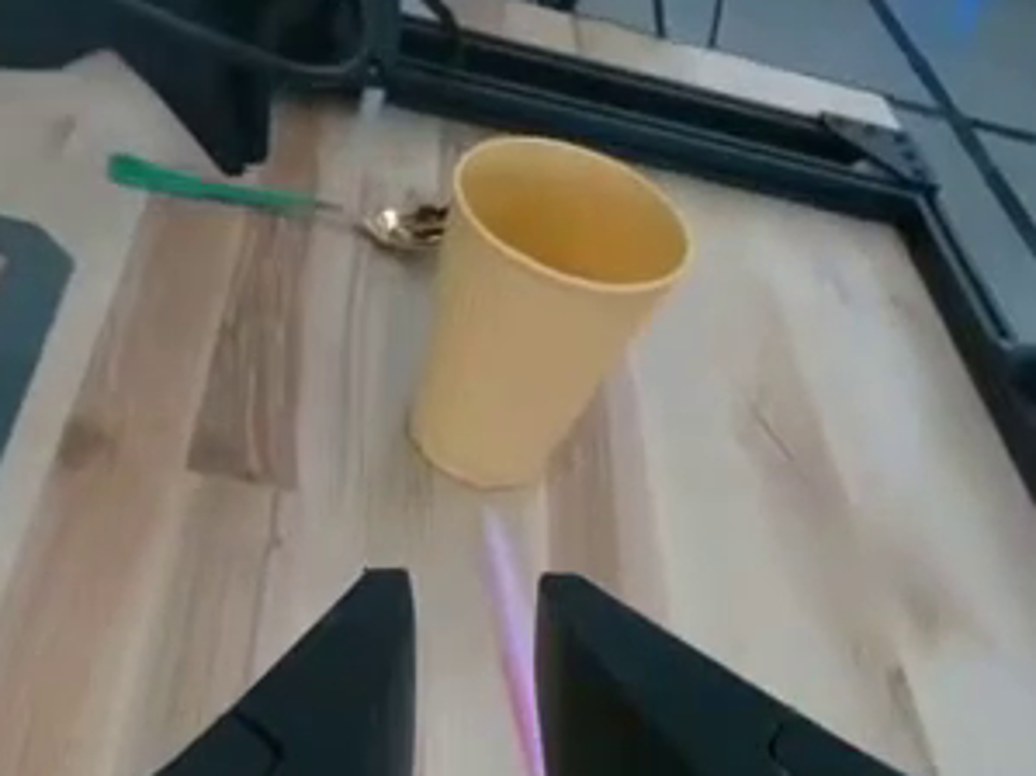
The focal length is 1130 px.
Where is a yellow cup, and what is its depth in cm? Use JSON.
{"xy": [524, 313], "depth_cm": 34.9}
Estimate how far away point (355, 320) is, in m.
0.467
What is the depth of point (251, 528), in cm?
37.7
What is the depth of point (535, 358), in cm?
36.3
